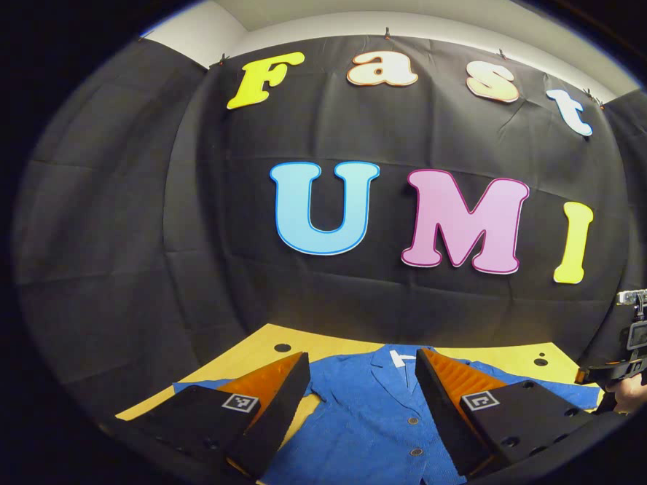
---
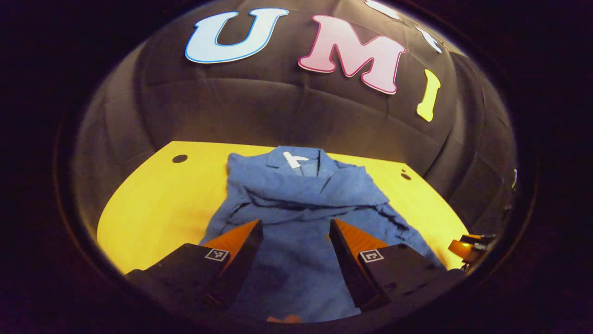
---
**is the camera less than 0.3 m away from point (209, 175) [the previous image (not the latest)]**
No

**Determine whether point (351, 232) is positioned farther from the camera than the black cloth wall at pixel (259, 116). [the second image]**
No

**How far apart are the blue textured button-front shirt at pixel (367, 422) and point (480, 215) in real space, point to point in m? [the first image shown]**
About 0.600 m.

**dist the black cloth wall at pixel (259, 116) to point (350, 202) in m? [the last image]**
Around 0.385 m, point to point.

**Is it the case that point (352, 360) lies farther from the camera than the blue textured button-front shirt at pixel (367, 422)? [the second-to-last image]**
Yes

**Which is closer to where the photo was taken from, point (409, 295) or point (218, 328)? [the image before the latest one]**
point (409, 295)

